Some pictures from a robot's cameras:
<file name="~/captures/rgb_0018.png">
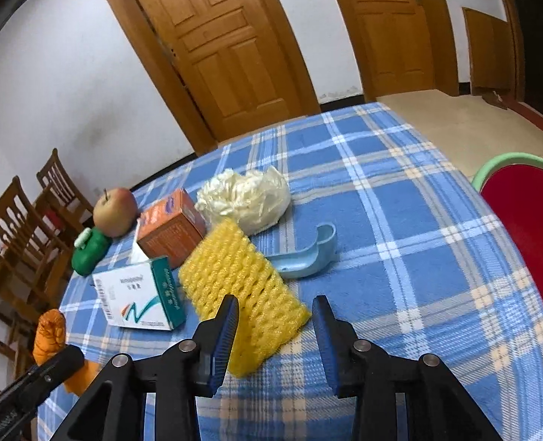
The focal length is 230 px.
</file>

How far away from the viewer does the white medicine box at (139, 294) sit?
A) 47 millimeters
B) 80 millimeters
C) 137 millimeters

C

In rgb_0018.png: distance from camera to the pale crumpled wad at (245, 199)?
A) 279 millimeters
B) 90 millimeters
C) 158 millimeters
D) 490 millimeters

C

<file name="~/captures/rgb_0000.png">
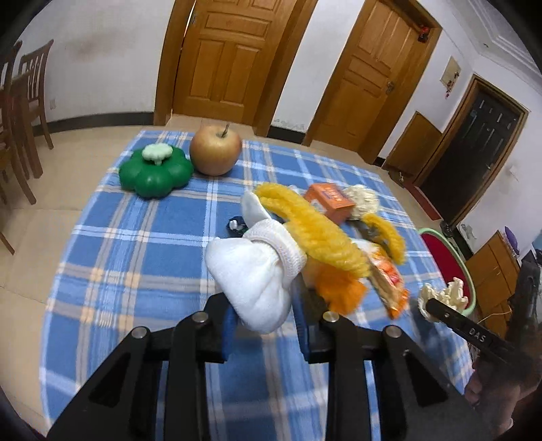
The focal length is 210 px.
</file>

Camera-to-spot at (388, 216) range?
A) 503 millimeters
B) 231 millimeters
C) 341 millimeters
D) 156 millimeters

C

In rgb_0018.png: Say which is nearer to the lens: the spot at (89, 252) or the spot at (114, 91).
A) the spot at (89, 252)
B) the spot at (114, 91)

A

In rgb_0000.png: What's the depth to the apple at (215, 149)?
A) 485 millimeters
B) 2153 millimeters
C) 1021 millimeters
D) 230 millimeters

D

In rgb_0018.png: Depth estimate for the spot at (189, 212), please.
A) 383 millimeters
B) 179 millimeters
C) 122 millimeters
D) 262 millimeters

B

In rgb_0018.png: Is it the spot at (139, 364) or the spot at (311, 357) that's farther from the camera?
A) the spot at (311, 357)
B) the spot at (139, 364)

A

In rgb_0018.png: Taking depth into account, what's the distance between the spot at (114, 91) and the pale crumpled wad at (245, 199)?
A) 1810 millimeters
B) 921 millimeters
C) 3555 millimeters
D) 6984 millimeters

A

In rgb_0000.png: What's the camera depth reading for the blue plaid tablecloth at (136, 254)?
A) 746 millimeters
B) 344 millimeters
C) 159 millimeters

C

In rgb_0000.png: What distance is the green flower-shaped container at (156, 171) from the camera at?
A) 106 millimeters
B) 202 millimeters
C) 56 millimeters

B

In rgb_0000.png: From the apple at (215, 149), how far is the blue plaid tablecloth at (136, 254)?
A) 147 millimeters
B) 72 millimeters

A

